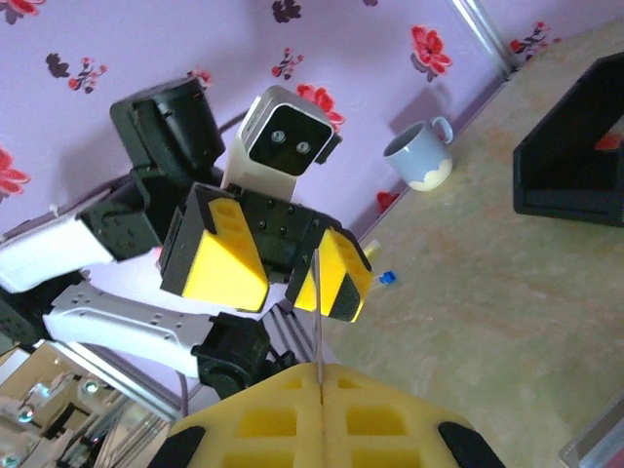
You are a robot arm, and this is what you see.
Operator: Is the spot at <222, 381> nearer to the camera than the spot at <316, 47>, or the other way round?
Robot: spot at <222, 381>
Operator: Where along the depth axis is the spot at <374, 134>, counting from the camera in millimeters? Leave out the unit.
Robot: 807
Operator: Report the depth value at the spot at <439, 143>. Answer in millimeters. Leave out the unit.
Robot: 632
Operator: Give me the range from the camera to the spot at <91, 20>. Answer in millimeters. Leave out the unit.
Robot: 651
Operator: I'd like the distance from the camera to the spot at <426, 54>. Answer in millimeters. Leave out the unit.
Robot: 806
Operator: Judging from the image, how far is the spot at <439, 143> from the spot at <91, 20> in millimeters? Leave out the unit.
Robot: 635
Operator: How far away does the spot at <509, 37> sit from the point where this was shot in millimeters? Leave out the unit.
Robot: 797
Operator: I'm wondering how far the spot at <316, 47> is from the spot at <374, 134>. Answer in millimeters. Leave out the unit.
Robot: 209
